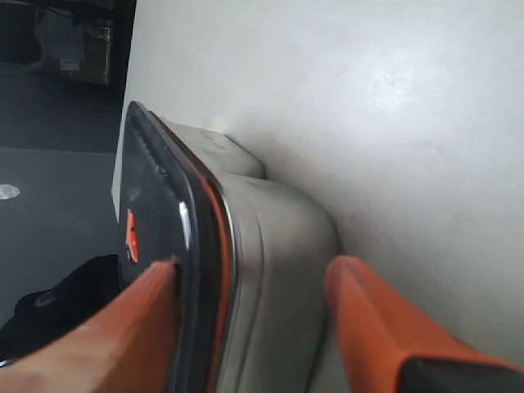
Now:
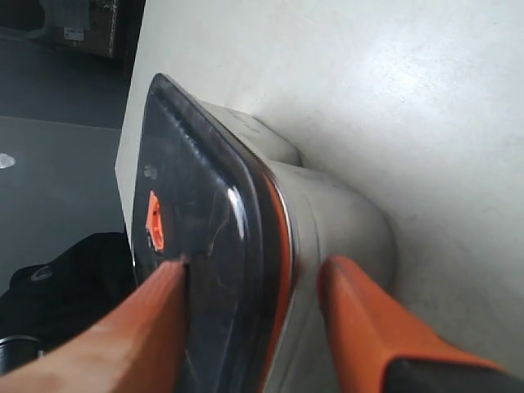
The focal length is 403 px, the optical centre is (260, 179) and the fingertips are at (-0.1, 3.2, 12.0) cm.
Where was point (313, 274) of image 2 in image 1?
[257, 272]
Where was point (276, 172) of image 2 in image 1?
[225, 184]
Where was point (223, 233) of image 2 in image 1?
[176, 243]
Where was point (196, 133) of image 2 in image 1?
[157, 153]
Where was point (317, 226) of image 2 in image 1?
[261, 230]
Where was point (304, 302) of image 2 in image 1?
[251, 298]
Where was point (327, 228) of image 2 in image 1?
[272, 230]
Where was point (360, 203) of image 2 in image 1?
[308, 207]
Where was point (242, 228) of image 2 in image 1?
[189, 235]
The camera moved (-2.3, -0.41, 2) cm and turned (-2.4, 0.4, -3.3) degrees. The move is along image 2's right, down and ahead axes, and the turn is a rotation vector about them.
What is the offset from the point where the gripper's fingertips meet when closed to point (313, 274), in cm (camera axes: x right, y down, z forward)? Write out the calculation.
Same point in image 1: (257, 272)
Lens distortion: small
Without the rotation = (257, 272) rotated by (2.4, -0.4, 3.3) degrees = (249, 254)
Parallax in x = 249 - 313 = -64 px
Pixels from centre = 249 - 260 = -11 px
Depth = (focal length * move right - pixels from centre * move ahead) / parallax = (403 * (-2.3) - (-11) * 2) / (-64) = (-926.9 - (-22)) / (-64) = -904.9 / (-64) = 14.1 cm
Right of the camera = (x - centre x) * depth / focal length = (313 - 260) * 14.1 / 403 = 1.9 cm
Down from the camera = (y - centre y) * depth / focal length = (274 - 179) * 14.1 / 403 = 3.3 cm
From the fingertips = (right, down, depth) - fingertips = (1.9, 3.3, 14.1) - (-0.1, 3.2, 12.0) = (2.0, 0.1, 2.1) cm
Between the fingers? no
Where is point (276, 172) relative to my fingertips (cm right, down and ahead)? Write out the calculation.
Same point in image 1: (225, 184)
Lens distortion: small
Without the rotation = (225, 184) rotated by (2.4, -0.4, 3.3) degrees = (222, 165)
Parallax in x = 222 - 276 = -54 px
Pixels from centre = 222 - 260 = -38 px
Depth = (focal length * move right - pixels from centre * move ahead) / parallax = (403 * (-2.3) - (-38) * 2) / (-54) = (-926.9 - (-76)) / (-54) = -850.9 / (-54) = 15.8 cm
Right of the camera = (x - centre x) * depth / focal length = (276 - 260) * 15.8 / 403 = 0.6 cm
Down from the camera = (y - centre y) * depth / focal length = (172 - 179) * 15.8 / 403 = -0.3 cm
From the fingertips = (right, down, depth) - fingertips = (0.6, -0.3, 15.8) - (-0.1, 3.2, 12.0) = (0.7, -3.5, 3.8) cm
Between the fingers? no
